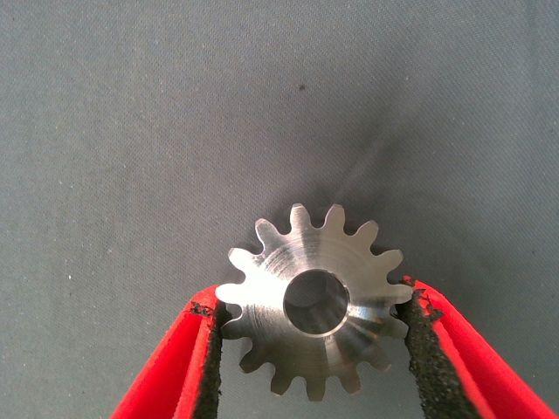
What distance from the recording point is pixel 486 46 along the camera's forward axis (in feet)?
0.394

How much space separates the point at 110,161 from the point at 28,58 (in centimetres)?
4.0

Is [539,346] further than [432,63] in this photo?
Yes

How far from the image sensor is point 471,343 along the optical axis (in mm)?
68

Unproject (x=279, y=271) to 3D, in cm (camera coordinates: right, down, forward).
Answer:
(-0.1, 1.6, 8.0)

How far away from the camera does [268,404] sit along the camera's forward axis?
5.22 inches

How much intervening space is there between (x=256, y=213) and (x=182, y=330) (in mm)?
58

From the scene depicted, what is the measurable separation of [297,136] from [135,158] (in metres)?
0.057

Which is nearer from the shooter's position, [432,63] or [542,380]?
[432,63]

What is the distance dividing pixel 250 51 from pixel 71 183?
0.078 m

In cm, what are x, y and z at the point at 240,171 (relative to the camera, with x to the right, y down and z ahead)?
(-1.6, -1.2, 12.0)

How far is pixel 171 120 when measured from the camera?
0.116 meters

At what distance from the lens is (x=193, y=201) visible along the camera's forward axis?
0.397 feet

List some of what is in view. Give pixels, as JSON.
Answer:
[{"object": "larger gear", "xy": [314, 271]}]

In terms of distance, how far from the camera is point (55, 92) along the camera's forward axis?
0.110 m

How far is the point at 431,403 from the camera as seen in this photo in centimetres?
7.1

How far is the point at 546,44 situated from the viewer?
12.2 centimetres
